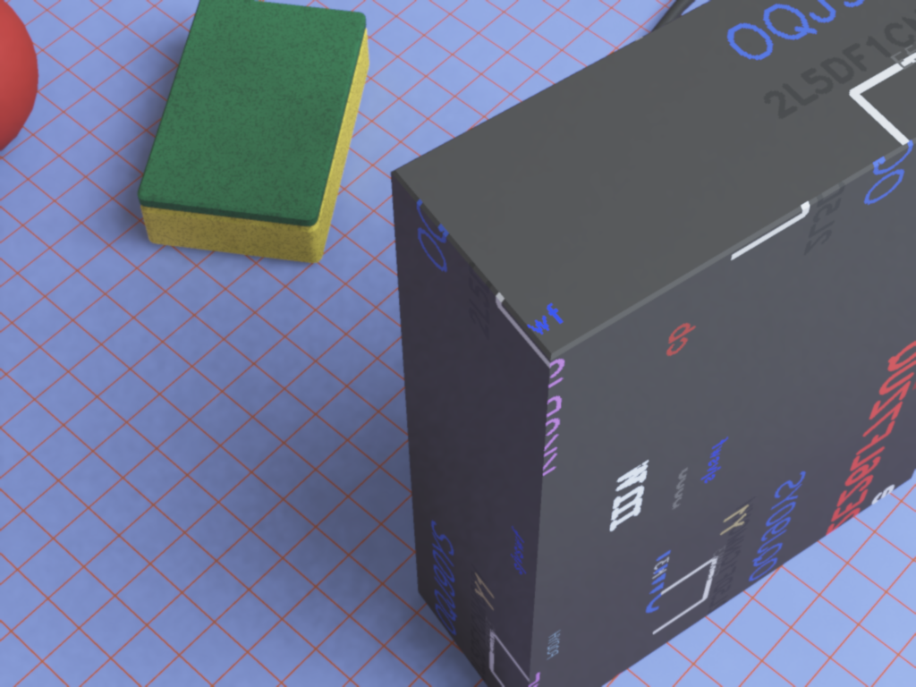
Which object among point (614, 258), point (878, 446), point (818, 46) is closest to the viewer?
point (614, 258)

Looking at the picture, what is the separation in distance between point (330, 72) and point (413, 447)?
212mm

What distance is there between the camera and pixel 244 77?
2.103 feet

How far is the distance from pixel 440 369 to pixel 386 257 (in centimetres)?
21.6

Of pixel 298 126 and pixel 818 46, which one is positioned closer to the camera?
pixel 818 46

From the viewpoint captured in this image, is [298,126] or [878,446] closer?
[878,446]

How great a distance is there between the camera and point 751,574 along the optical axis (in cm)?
55.1

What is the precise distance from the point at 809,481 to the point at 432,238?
0.187 m

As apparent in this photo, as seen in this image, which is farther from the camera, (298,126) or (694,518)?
(298,126)

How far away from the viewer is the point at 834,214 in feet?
1.261

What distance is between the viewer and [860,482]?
0.549 metres

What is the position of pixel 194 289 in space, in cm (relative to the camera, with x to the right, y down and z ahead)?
(-9.4, -1.9, 62.5)

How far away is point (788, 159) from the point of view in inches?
14.93

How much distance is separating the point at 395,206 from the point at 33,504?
24.4 cm

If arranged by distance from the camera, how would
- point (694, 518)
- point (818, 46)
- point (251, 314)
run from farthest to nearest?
point (251, 314) → point (694, 518) → point (818, 46)

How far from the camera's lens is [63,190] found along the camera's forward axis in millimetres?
650

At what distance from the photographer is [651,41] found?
1.306 ft

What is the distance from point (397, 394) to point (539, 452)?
8.55 inches

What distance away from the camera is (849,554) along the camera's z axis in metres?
0.567

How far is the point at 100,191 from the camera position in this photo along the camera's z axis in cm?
64.9

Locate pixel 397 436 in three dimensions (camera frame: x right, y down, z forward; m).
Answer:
(-0.020, 0.032, 0.592)

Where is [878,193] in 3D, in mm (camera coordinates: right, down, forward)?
(94, -33, 391)

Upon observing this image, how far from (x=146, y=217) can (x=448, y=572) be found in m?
0.189
